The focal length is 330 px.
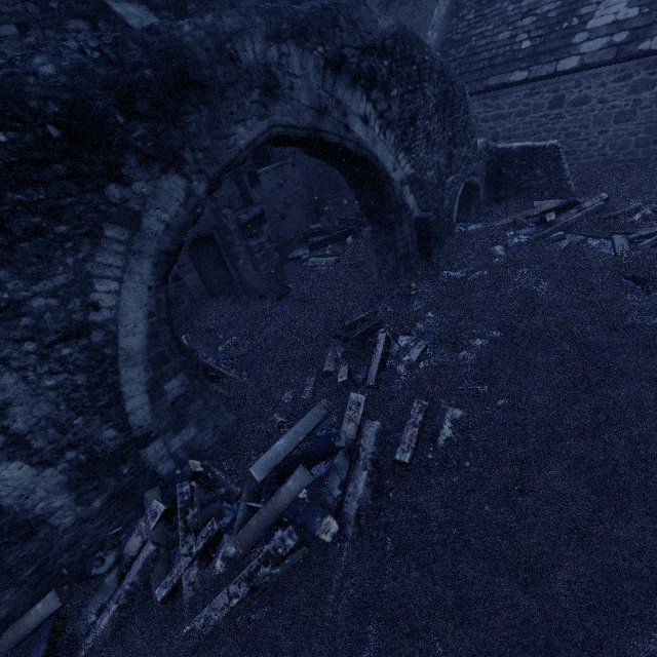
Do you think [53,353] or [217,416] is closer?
[53,353]

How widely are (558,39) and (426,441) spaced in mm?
11379

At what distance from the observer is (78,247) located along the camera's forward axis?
3.00 meters

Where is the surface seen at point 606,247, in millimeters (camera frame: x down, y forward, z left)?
(-1624, 6621, -5597)

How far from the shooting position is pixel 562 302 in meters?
5.28

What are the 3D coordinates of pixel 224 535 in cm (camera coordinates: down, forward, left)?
(224, 356, 113)

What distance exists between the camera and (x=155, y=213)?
3.36 meters

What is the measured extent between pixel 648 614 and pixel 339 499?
2603mm

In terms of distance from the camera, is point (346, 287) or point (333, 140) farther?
point (346, 287)

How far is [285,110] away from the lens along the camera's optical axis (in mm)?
4074

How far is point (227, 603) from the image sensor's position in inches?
121

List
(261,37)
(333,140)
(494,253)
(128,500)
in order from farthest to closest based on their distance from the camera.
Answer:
(494,253)
(333,140)
(128,500)
(261,37)

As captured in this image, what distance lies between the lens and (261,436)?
4.60m

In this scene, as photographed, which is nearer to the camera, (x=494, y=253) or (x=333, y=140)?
(x=333, y=140)

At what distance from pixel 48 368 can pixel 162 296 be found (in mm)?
1204

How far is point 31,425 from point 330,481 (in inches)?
119

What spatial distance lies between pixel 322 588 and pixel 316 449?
4.37 ft

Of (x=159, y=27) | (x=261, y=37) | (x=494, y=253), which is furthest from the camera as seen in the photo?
(x=494, y=253)

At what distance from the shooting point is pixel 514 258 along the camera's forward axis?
6738mm

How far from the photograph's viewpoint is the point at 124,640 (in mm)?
3301

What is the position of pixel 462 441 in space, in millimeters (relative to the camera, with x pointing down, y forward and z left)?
(1327, 3842, -1567)

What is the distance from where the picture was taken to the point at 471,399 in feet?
13.7

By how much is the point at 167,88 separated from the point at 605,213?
8.47 metres
